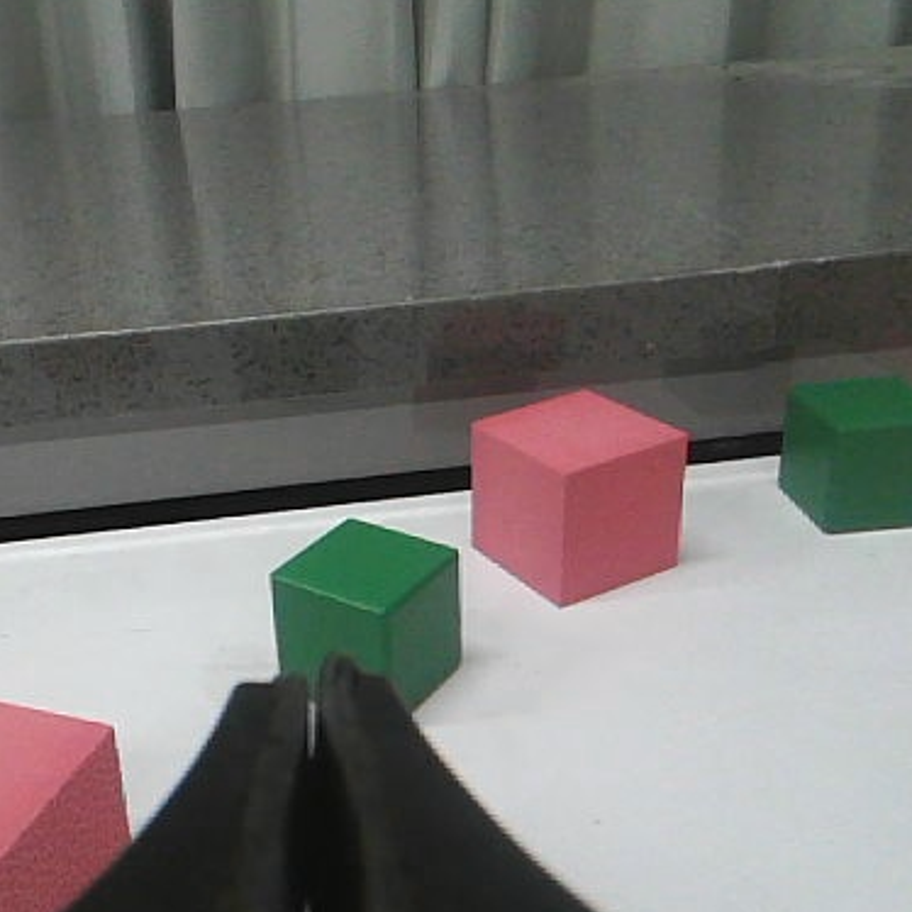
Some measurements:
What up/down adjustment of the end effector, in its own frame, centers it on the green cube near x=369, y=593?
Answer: 0.101 metres down
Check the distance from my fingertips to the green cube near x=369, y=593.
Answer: Approx. 0.282 metres
